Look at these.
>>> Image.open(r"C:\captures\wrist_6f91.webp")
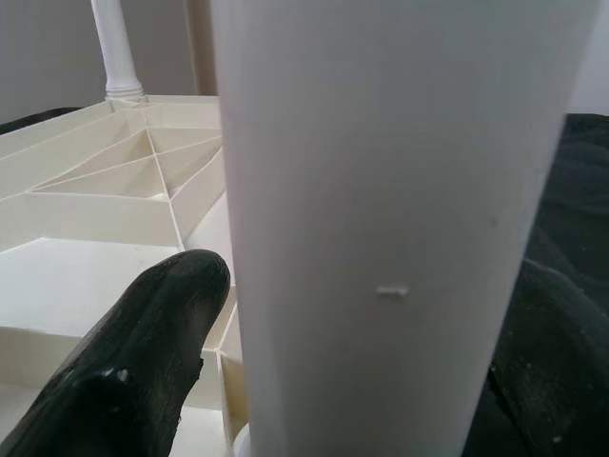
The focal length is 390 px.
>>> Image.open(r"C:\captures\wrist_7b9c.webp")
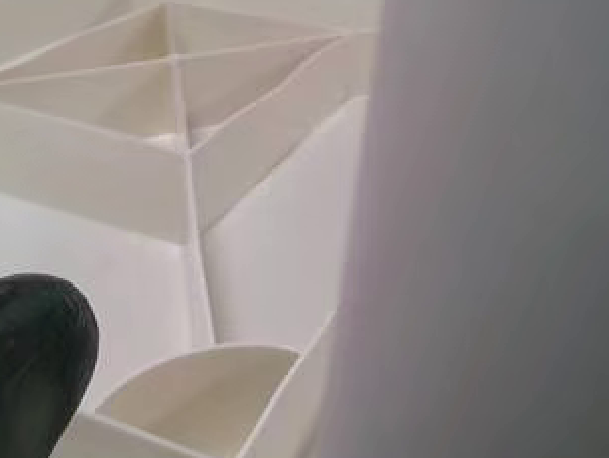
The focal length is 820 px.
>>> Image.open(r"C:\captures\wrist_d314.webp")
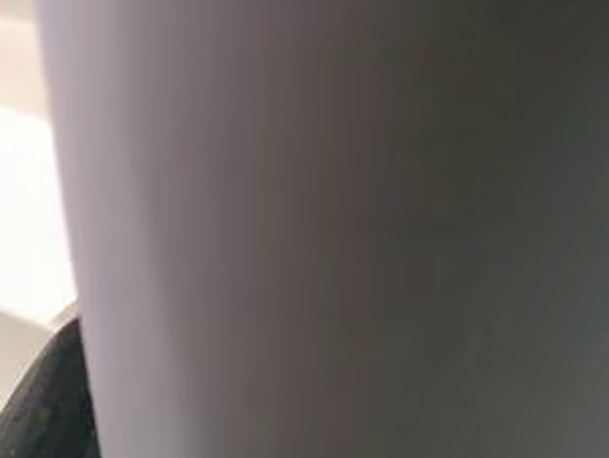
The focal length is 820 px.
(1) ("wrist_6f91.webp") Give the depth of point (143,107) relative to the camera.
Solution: 20.4 in
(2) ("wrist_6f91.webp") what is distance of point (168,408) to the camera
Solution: 2.6 in
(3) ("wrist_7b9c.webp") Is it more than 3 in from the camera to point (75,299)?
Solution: Yes
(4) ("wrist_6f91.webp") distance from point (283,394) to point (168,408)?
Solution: 0.8 in
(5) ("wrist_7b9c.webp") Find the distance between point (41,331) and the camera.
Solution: 3.2 in
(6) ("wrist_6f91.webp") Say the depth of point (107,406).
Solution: 2.2 in
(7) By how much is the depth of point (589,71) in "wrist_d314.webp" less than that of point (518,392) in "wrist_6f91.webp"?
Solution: 0.9 in
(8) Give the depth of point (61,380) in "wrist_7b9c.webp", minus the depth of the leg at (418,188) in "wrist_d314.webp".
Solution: 1.3 in
